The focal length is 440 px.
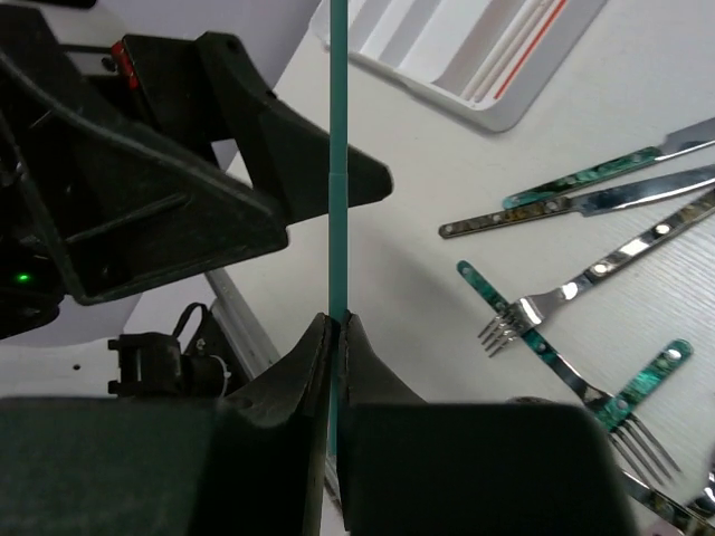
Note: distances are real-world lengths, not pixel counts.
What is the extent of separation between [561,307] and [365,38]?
0.409m

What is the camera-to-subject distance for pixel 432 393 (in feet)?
1.283

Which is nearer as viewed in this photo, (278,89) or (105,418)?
(105,418)

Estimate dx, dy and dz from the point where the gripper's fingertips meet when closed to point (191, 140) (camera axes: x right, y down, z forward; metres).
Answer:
(-0.071, -0.080, 0.054)

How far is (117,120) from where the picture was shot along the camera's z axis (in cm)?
14.1

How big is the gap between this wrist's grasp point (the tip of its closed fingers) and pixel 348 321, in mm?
17

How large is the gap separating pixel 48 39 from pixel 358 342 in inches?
5.70

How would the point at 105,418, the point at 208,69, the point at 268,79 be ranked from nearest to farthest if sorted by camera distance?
the point at 105,418 → the point at 208,69 → the point at 268,79

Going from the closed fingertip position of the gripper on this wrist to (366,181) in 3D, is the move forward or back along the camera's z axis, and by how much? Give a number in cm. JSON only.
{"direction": "forward", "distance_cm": 4.4}

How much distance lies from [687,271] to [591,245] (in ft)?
0.209

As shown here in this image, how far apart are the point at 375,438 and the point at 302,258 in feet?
1.690

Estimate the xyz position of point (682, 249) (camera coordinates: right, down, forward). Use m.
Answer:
(0.222, -0.017, 0.296)

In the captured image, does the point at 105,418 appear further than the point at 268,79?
No

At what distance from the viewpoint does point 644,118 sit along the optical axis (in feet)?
1.076

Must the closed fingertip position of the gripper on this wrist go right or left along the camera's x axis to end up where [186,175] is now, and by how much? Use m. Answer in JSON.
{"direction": "left", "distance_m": 0.047}

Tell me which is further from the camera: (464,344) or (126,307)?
(126,307)

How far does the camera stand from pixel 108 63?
184mm

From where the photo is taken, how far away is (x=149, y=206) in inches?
5.77

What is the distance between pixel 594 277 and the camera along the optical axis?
0.321 meters

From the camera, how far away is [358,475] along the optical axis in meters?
0.031

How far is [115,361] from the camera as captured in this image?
457 mm

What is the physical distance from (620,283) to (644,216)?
0.052 meters

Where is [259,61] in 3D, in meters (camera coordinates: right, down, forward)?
(-0.150, -0.326, 0.665)

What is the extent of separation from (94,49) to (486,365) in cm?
33.3

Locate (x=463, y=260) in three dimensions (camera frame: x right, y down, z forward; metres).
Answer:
(0.094, -0.012, 0.393)

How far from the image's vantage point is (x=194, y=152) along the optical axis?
20.5 centimetres

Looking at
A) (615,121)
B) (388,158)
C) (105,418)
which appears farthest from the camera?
(388,158)
